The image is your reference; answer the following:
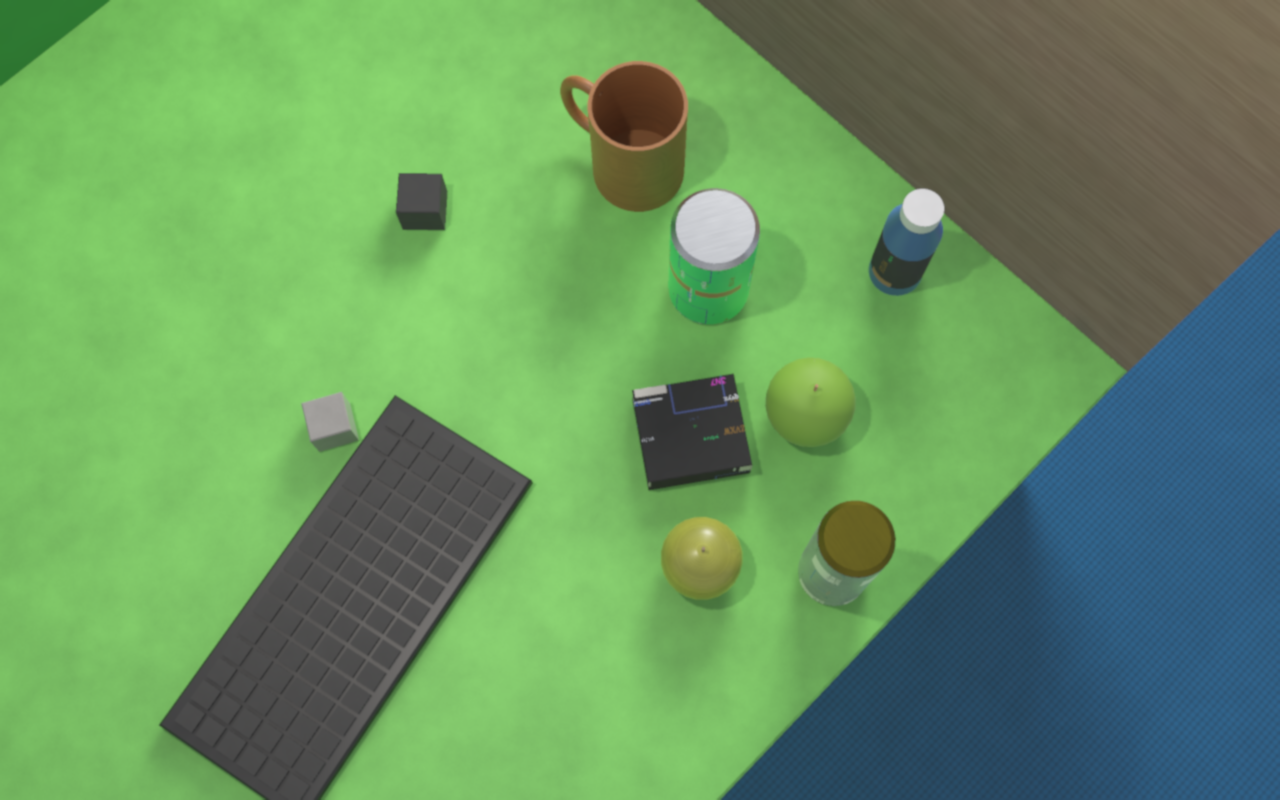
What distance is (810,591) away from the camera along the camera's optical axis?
3.386 feet

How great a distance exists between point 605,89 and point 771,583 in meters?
0.41

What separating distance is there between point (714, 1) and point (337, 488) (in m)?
0.84

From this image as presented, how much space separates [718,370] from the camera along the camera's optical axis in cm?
110.5

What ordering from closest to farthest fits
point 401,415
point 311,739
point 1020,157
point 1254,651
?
point 311,739
point 401,415
point 1020,157
point 1254,651

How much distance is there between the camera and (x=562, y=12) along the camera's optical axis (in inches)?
47.34

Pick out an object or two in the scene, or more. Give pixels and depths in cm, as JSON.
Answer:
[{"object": "bottle", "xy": [907, 243], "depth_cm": 103.5}, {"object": "block", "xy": [421, 201], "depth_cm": 111.1}]

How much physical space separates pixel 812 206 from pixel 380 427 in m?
0.40

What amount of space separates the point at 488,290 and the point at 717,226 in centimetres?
21.8

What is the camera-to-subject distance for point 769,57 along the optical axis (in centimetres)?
161.9

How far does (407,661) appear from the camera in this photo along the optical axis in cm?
102.5

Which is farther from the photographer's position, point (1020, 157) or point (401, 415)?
point (1020, 157)

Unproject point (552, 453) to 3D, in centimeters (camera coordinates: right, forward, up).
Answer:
(-6.9, 108.6, -4.2)

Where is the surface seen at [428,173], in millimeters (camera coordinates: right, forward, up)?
(-172, 1119, 184)

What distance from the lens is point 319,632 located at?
1.03 meters

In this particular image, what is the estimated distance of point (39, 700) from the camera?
40.61 inches

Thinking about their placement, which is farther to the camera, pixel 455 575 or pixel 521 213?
pixel 521 213

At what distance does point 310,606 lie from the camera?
40.71 inches
